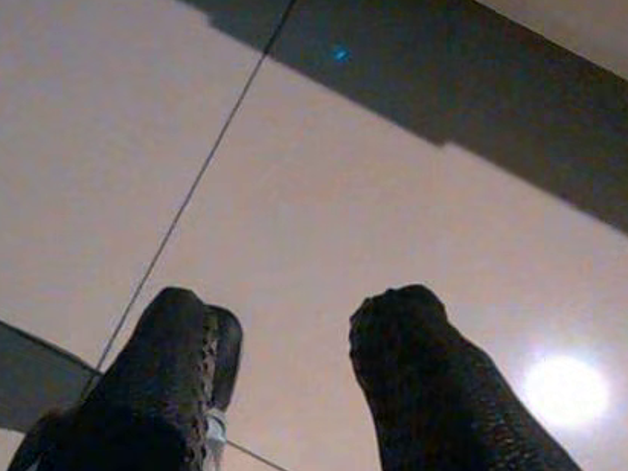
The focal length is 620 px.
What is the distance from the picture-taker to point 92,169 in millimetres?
629

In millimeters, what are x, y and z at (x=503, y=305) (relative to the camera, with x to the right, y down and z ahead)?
(199, 75, 669)

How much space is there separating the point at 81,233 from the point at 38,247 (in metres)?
0.046

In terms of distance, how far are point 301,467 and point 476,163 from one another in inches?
14.53

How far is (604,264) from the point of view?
2.274 ft

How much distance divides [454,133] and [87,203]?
0.398 meters

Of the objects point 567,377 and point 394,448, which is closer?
point 394,448

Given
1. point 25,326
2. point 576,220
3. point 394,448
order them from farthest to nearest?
point 576,220 > point 25,326 > point 394,448

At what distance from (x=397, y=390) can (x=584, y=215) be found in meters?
0.674

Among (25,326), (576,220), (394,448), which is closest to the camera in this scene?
(394,448)

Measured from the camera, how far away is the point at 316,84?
2.204 feet

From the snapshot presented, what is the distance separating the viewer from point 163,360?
0.249ft

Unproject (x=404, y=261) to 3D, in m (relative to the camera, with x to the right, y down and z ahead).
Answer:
(0.094, 0.028, 0.660)

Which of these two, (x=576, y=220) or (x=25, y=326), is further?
(x=576, y=220)

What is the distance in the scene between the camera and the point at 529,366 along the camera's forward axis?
2.199 feet

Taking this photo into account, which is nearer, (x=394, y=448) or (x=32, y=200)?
(x=394, y=448)

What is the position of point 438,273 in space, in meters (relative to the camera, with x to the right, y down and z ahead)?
(0.130, 0.041, 0.663)

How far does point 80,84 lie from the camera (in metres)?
0.640

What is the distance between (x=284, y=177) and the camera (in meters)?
0.655

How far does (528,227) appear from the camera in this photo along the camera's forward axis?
2.245 ft

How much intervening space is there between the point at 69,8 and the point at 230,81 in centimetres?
19.1

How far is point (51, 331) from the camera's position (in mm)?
598

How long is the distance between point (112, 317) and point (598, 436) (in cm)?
52.8
